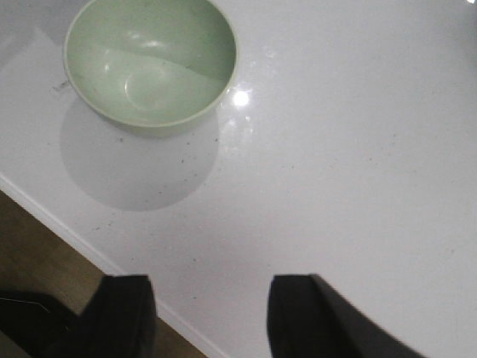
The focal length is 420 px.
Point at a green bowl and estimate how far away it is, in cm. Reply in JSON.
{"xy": [150, 62], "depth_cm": 38.4}
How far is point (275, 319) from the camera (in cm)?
10.2
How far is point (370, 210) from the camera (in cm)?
35.5
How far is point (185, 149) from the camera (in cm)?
36.2
